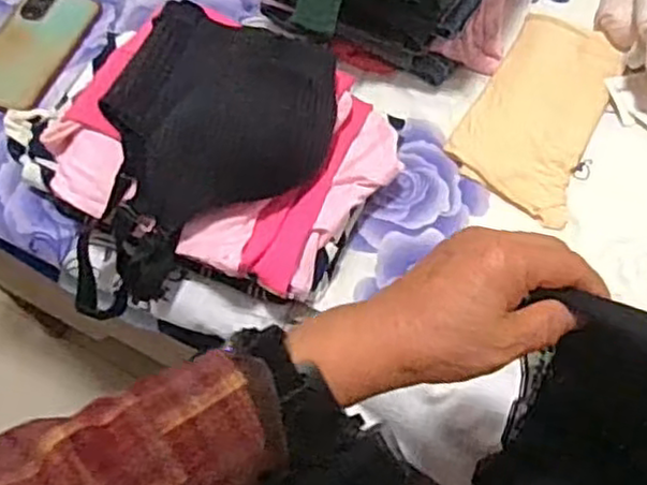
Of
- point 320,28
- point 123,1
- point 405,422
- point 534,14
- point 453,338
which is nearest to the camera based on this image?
point 453,338

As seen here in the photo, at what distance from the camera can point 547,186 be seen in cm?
62.6

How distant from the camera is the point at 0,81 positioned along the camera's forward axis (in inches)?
29.51

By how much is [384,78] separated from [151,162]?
255 millimetres

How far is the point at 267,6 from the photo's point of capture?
2.580ft

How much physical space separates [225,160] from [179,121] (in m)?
0.047

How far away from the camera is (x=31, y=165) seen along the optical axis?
674 mm

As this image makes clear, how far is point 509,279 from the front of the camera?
1.078ft

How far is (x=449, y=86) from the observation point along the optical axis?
27.85 inches

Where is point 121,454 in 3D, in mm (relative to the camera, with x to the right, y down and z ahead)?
(-82, 87, 303)

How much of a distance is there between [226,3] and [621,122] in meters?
0.419

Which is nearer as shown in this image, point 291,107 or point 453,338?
point 453,338

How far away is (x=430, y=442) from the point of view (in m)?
0.564

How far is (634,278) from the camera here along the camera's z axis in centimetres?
57.4

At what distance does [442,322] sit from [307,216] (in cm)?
28.1

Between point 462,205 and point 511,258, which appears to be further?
point 462,205

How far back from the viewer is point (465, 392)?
56.4cm

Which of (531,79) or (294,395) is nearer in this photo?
(294,395)

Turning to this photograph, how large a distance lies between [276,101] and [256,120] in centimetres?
2.2

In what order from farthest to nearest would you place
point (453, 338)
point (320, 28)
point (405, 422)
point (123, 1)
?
1. point (123, 1)
2. point (320, 28)
3. point (405, 422)
4. point (453, 338)

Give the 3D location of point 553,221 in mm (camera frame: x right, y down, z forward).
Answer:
(193, -18, 611)

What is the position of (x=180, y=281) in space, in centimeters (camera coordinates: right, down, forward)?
(-12.0, 3.3, 62.5)

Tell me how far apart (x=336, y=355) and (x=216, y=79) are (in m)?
0.330
